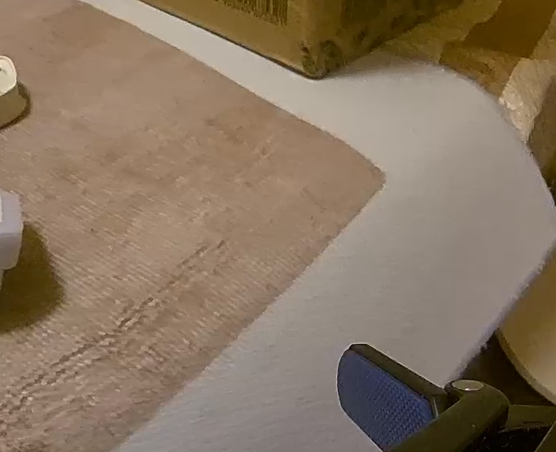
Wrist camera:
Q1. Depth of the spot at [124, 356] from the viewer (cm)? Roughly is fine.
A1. 21 centimeters

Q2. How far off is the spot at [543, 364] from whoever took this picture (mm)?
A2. 739 millimeters

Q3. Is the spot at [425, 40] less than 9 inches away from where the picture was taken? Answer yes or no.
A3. No

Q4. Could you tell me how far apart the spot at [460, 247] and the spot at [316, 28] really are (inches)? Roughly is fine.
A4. 6 inches

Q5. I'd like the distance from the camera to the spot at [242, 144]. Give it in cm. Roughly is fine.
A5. 30 centimeters

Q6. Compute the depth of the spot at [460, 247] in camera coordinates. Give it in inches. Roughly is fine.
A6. 12 inches

